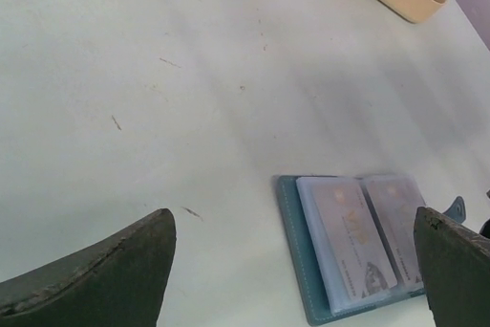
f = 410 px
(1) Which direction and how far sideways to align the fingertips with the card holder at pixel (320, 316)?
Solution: Right by 1.6 cm.
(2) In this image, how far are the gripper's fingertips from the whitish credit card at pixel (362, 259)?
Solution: About 15.8 cm.
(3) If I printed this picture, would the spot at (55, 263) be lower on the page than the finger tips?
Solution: Yes.
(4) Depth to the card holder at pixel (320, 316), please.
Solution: About 26.3 cm.
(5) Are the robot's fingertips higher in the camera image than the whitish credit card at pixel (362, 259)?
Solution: Yes.
